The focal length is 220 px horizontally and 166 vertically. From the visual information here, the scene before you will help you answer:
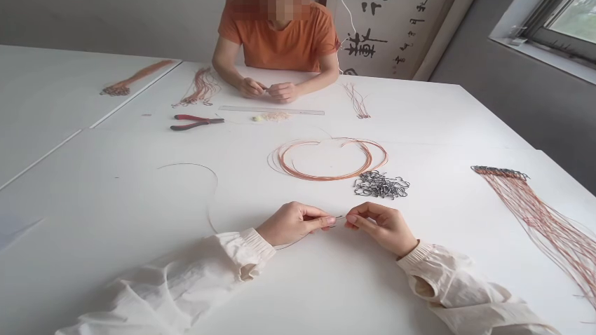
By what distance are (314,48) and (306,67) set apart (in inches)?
4.21

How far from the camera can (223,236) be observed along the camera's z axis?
12.09 inches

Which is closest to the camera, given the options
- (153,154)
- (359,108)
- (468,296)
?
(468,296)

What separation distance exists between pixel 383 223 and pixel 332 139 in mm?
336

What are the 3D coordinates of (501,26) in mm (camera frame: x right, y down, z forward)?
(960, -889, 948)

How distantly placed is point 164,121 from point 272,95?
0.308 meters

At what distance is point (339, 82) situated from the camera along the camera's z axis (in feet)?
2.923

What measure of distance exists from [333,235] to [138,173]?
419 millimetres

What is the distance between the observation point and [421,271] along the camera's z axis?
276 millimetres

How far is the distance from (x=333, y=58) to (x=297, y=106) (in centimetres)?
32.7

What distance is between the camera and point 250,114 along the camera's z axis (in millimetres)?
681

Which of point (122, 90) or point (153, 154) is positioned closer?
point (153, 154)

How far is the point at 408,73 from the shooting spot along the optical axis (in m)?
1.623

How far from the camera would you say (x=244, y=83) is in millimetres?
704

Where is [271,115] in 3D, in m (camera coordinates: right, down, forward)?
(-0.069, -0.198, 0.675)

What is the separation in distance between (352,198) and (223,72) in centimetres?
75.0

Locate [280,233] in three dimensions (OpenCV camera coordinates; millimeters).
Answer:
(-22, 122, 309)

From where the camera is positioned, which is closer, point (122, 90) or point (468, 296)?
point (468, 296)

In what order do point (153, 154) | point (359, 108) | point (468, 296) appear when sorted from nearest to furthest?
1. point (468, 296)
2. point (153, 154)
3. point (359, 108)

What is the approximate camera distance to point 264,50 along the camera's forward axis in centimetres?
86.3

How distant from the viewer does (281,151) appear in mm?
542

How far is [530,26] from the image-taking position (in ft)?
2.932
